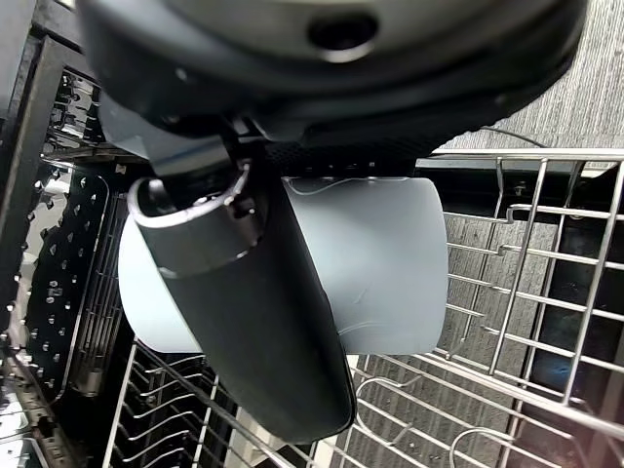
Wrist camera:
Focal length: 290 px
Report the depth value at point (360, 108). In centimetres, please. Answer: 5.0 cm
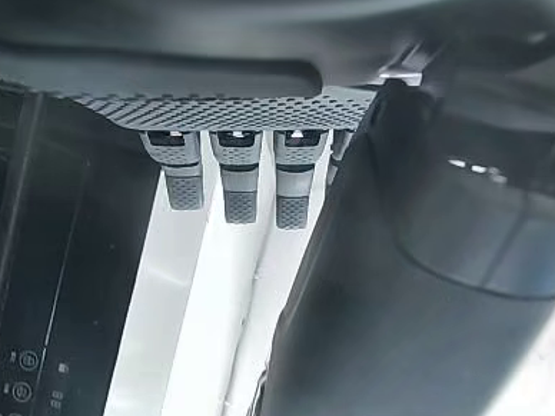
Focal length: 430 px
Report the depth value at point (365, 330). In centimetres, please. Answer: 6.2 cm
